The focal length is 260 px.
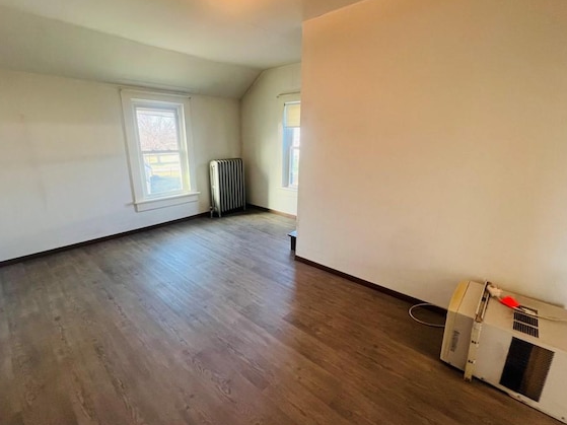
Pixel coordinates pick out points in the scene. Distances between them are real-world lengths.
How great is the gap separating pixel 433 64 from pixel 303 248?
1.94 m

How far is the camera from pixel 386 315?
2129 mm

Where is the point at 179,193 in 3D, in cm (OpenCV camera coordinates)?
(-177, -32, 426)

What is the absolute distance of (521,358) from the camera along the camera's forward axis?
4.69 ft

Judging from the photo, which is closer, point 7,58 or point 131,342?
point 131,342

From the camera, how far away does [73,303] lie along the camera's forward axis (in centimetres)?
214

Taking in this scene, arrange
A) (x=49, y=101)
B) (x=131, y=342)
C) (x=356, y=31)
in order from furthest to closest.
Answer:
(x=49, y=101) > (x=356, y=31) > (x=131, y=342)

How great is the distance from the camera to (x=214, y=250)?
3241 millimetres

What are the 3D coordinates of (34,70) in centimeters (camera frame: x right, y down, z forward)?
(-262, -149, 255)

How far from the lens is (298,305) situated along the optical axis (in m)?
2.22

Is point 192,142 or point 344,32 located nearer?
point 344,32

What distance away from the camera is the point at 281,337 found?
1.86 m

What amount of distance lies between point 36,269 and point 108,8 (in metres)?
2.66

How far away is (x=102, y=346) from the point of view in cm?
171

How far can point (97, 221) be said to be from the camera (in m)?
3.33

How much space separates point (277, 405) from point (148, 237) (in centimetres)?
298

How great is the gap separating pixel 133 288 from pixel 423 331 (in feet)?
8.04

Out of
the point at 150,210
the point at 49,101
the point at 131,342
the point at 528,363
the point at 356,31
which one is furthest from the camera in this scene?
the point at 150,210

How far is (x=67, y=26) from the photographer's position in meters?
2.24

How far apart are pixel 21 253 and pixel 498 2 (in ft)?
15.4

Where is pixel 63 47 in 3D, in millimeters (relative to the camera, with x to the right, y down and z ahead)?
(-2171, -1624, 2401)

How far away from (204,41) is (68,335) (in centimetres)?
300

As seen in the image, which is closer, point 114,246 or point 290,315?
point 290,315
